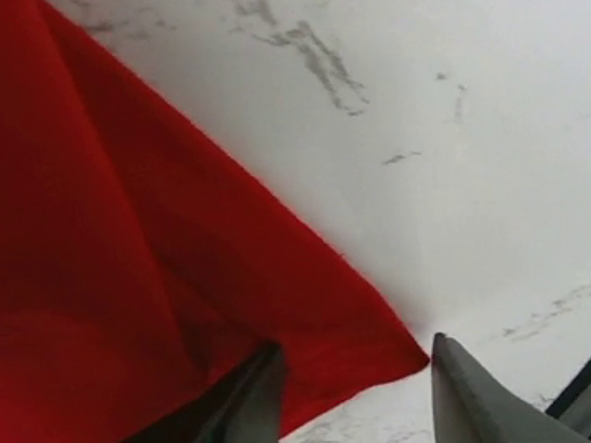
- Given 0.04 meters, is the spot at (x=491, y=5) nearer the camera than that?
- no
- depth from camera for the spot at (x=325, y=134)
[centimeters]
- Close to 11.0 centimeters.
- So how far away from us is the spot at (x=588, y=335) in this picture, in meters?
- It's about 0.165 meters away.
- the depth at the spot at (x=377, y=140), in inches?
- About 4.4 inches from the camera.
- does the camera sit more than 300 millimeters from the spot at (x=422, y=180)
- no
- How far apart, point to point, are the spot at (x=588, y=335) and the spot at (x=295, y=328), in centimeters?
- They're about 8.4 centimeters apart.
